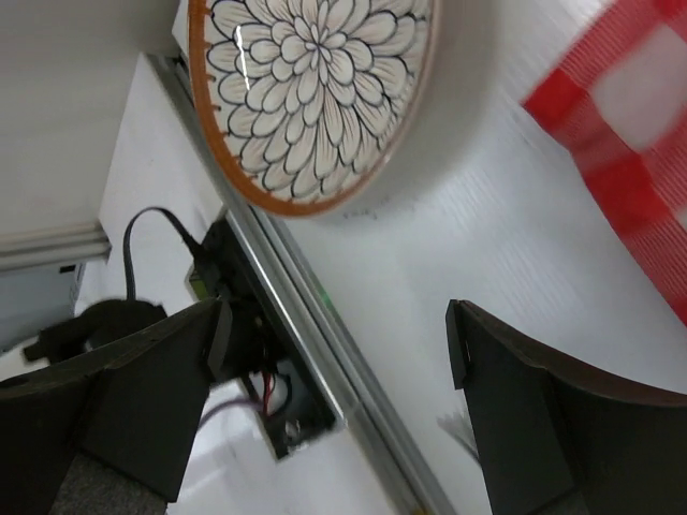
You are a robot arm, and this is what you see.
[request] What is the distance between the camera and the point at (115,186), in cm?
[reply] 51.9 centimeters
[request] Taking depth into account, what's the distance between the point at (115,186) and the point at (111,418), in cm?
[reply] 51.6 centimeters
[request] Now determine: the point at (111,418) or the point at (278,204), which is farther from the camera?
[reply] The point at (278,204)
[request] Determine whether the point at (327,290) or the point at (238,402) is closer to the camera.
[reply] The point at (327,290)
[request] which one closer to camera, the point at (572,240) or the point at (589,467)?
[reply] The point at (589,467)
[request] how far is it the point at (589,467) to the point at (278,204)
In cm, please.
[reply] 22.8 centimeters
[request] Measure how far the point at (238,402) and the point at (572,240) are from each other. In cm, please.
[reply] 33.6 centimeters
